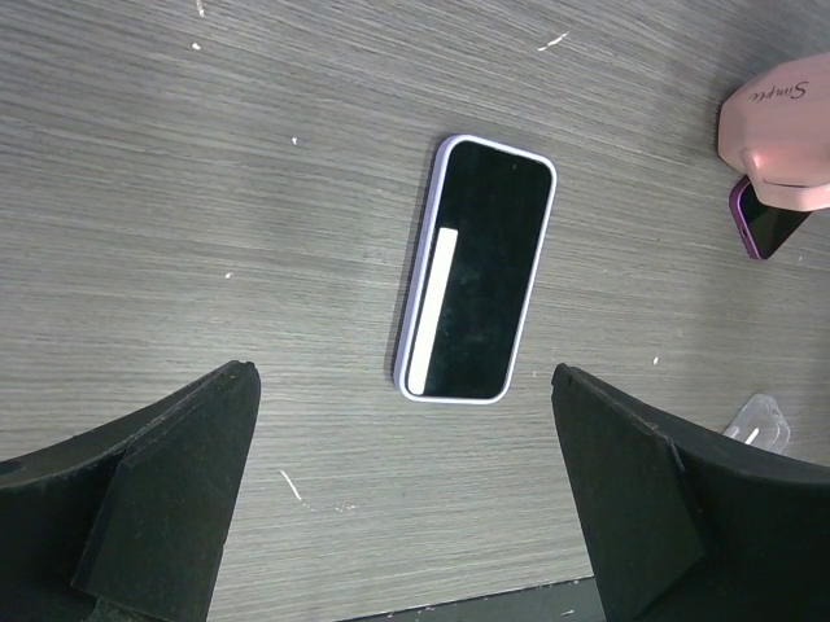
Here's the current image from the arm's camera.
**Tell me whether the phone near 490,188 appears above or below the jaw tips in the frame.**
above

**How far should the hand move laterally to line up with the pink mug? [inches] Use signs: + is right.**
8.8

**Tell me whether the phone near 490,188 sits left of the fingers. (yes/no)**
no

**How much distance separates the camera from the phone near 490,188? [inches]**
11.1

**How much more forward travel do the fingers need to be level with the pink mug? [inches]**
7.8

